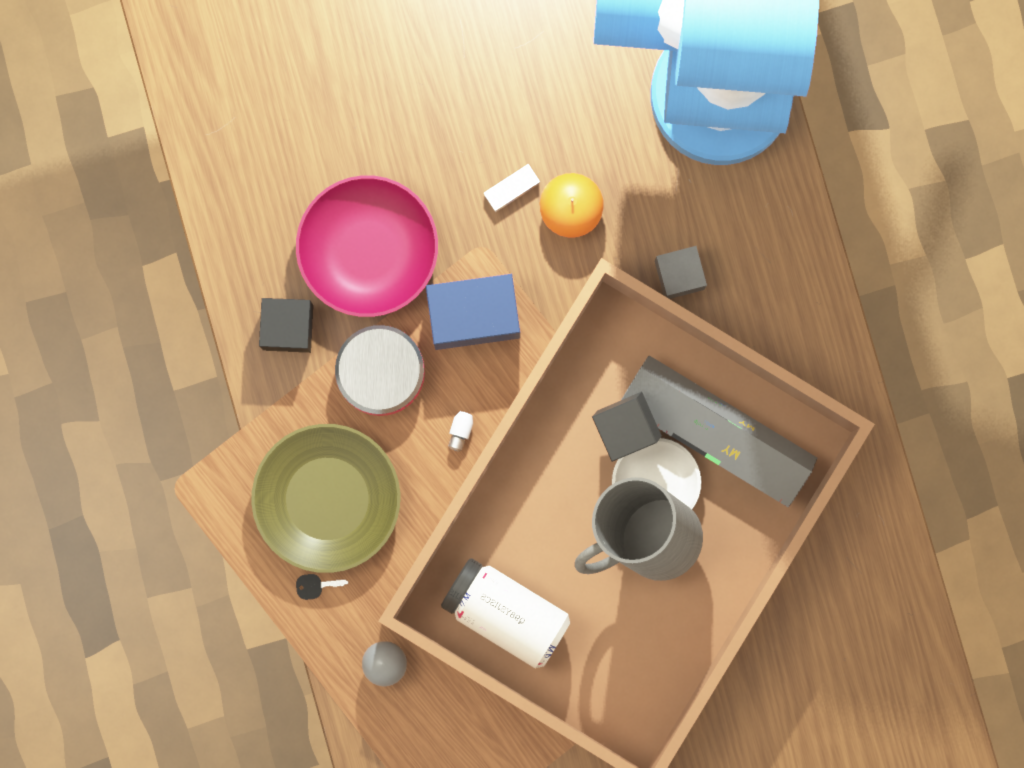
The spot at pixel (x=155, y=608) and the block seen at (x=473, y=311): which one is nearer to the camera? The block seen at (x=473, y=311).
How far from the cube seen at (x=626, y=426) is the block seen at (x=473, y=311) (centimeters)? 18 centimeters.
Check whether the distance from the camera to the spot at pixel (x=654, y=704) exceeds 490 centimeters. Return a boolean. False
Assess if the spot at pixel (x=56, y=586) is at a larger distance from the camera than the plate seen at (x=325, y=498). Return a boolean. True
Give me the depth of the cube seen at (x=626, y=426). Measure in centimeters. 269 centimeters.
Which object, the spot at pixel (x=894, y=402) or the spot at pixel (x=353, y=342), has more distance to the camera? The spot at pixel (x=894, y=402).
